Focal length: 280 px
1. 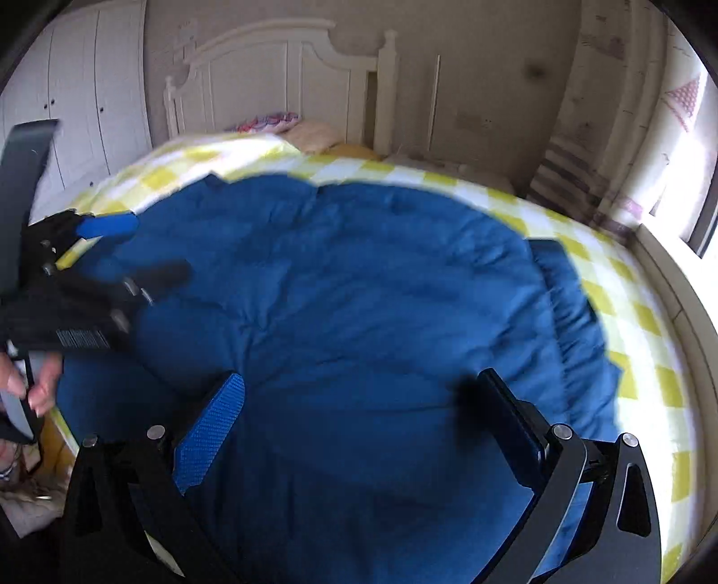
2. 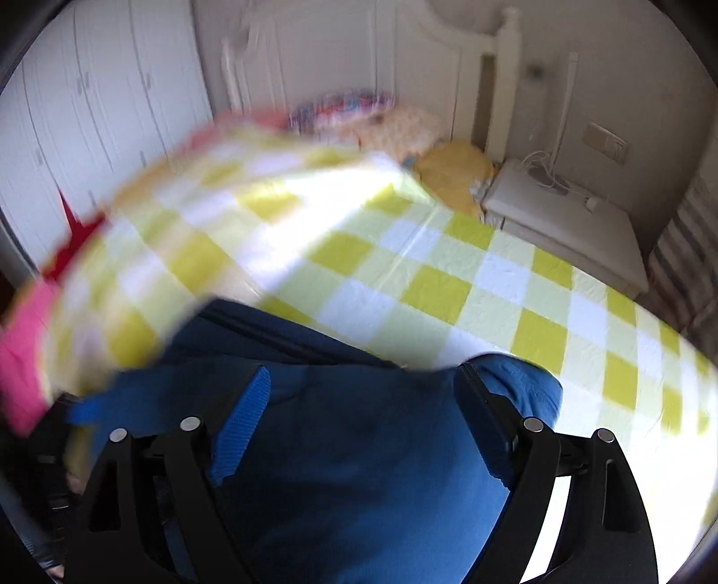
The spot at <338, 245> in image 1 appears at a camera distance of 17.4 cm.
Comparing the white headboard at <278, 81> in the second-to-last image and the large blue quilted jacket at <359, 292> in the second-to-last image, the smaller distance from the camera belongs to the large blue quilted jacket.
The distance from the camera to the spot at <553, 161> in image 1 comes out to 65.5 cm.
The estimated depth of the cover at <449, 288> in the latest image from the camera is 27.6 cm.
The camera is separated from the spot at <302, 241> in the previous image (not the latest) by 17.9 cm.
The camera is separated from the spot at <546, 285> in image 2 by 27.0 cm.
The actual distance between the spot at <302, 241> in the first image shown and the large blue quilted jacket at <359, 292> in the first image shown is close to 6.2 cm.
